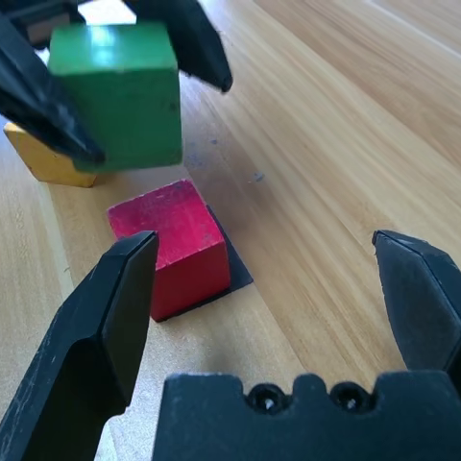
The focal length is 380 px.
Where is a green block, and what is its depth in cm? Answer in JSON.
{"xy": [117, 71], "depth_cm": 11.1}
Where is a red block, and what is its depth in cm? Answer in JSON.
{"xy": [191, 273], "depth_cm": 15.6}
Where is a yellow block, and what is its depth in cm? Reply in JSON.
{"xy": [49, 165], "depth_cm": 22.1}
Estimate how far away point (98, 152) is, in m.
0.110
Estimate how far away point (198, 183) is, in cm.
22.4
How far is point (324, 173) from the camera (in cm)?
21.9
